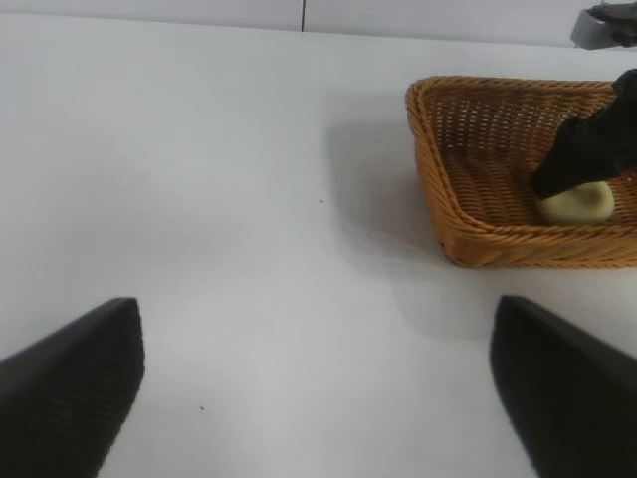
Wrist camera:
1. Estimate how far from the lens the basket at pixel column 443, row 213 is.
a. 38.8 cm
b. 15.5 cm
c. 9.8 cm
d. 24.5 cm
a. 38.8 cm
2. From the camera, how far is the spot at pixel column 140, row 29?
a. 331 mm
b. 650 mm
b. 650 mm
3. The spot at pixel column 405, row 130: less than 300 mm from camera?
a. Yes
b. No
b. No
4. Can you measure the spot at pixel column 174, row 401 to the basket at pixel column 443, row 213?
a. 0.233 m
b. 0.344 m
a. 0.233 m
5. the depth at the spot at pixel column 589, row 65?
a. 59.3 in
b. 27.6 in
b. 27.6 in
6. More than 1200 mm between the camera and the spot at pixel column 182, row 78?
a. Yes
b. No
b. No
